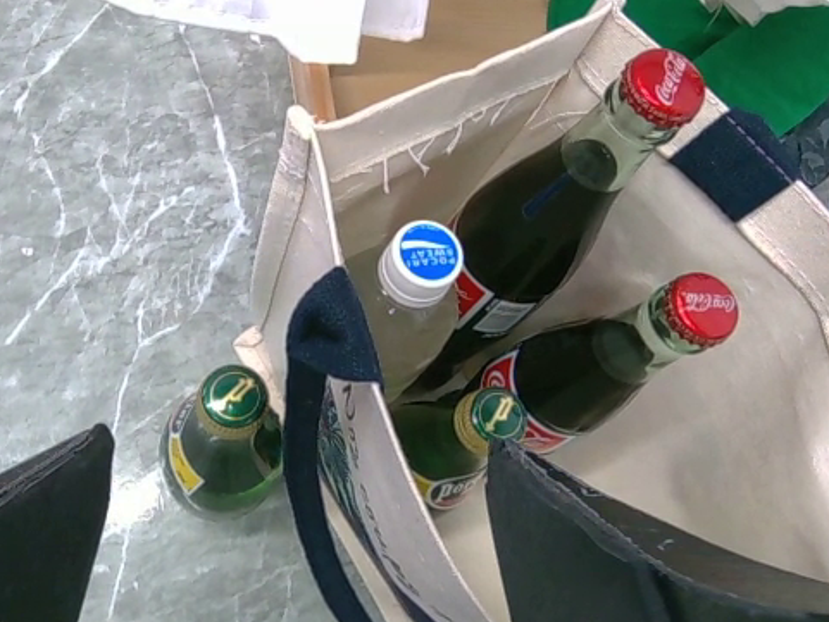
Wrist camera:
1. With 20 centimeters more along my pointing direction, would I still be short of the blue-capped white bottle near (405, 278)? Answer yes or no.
No.
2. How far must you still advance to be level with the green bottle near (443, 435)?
0.091 meters.
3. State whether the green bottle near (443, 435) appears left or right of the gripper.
Right.
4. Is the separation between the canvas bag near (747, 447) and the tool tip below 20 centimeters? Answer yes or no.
No.
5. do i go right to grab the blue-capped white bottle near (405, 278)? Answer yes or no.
Yes.
